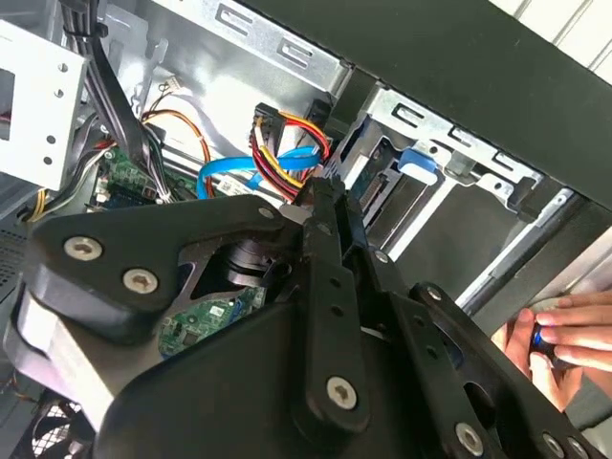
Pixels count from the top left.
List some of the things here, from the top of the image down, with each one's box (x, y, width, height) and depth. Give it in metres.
black cable bundle: [59, 0, 110, 196]; 0.153 m
silver metal bracket: [154, 0, 197, 97]; 0.123 m
silver metal bracket: [0, 20, 86, 170]; 0.138 m
silver metal bracket: [323, 85, 220, 174]; 0.167 m
black power connector: [252, 103, 34, 49]; 0.176 m
black cable bundle: [144, 126, 32, 77]; 0.240 m
blue plastic latch: [398, 148, 40, 38]; 0.157 m
green circuit board: [105, 148, 91, 49]; 0.314 m
silver metal bracket: [455, 188, 119, 119]; 0.171 m
green circuit board: [158, 288, 108, 70]; 0.412 m
black computer fan: [12, 391, 83, 68]; 0.332 m

